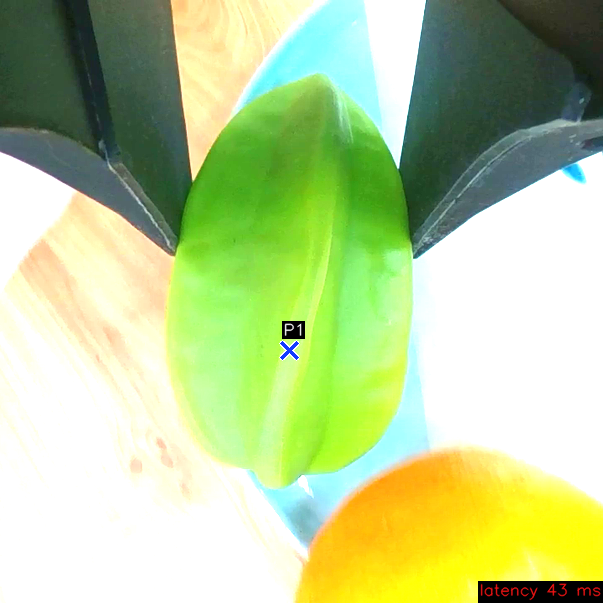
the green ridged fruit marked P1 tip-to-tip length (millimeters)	94
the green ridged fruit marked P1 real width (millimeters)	54
